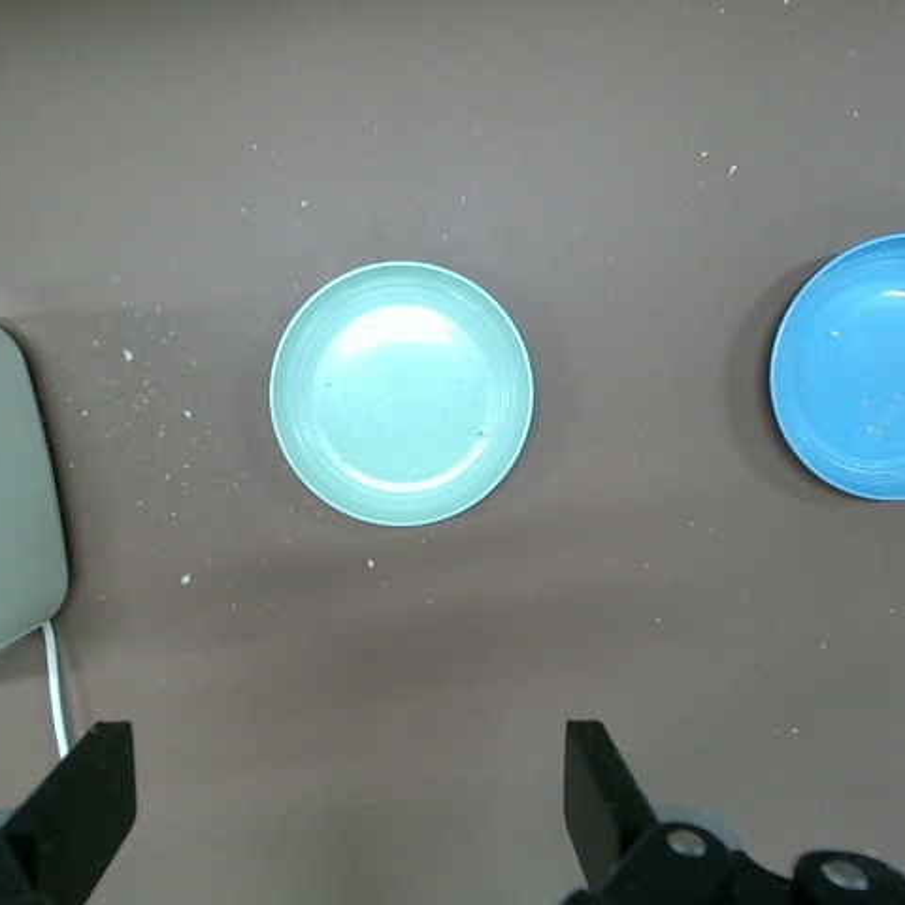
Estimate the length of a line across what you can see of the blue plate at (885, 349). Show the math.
Physical span ≈ 19.6 cm
Edge pixels: (883, 238), (883, 498)
Span in pixels = 498 - 238 = 260 px
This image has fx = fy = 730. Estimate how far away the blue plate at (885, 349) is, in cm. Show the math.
Depth = focal length * physical span / span in pixels = 730 * 19.6 / 260 = 55.0 cm
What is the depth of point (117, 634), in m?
0.60
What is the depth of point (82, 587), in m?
0.60
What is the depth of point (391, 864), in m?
0.62
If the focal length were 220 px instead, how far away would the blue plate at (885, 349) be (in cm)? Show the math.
Depth = focal length * physical span / span in pixels = 220 * 19.6 / 260 = 16.6 cm
